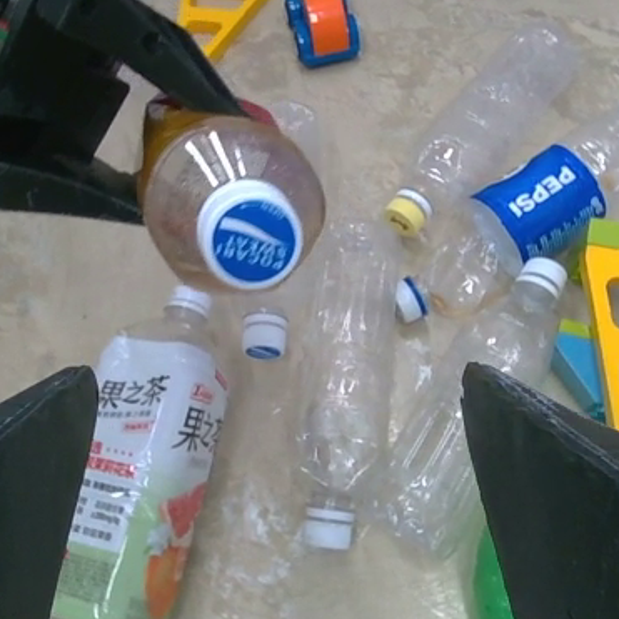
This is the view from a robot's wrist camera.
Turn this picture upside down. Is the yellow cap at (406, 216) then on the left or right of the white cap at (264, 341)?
left

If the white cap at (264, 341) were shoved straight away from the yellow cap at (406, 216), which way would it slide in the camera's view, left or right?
left

